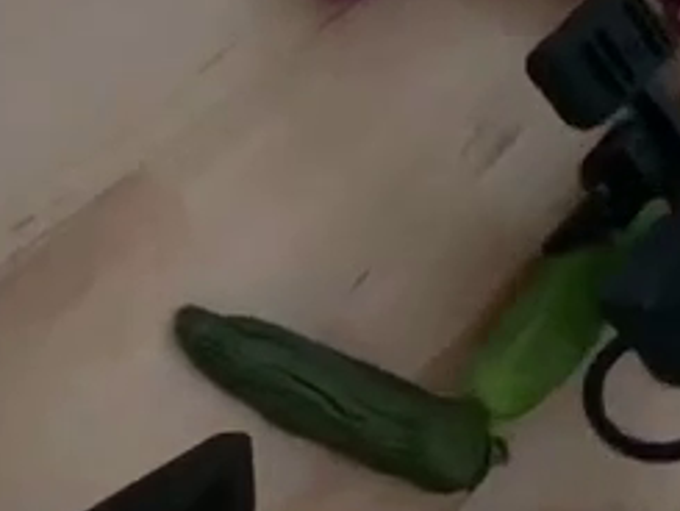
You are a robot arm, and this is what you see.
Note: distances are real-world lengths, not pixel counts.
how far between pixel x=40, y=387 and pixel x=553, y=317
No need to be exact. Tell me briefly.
Somewhere around 20 cm.

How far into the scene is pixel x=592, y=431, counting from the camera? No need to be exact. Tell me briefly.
Around 40 cm.

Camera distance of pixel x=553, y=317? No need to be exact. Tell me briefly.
Depth: 37 cm.

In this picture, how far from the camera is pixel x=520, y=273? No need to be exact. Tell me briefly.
Roughly 40 cm.

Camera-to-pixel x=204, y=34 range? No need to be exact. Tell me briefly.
Close to 35 cm.

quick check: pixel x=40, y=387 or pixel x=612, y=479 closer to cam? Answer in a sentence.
Pixel x=40, y=387 is closer.

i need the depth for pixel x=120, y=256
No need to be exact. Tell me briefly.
Maybe 33 cm.

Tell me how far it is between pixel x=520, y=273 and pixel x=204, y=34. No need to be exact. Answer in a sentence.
I'd say 17 cm.

